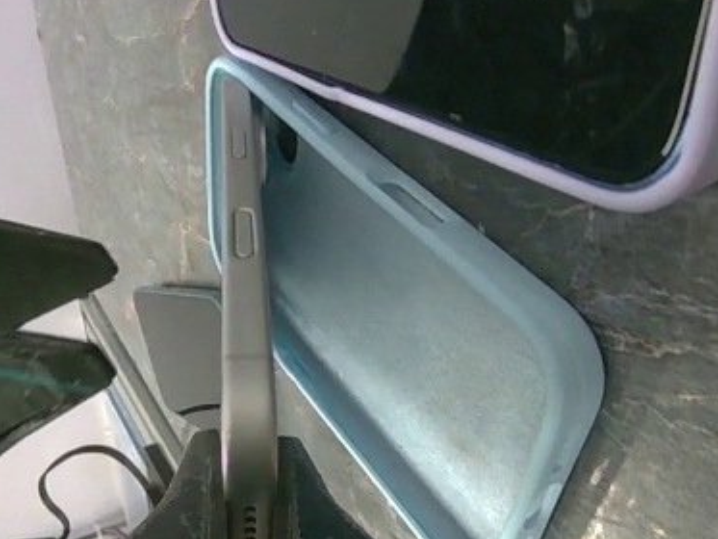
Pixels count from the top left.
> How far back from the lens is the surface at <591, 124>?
10.8cm from the camera.
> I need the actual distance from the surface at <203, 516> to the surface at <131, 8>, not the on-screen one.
Roughly 27.3cm in a straight line.
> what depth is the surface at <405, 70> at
Approximately 14.2cm.
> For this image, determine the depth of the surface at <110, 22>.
It's 34.8cm away.
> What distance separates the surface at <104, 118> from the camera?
Around 41.2cm.
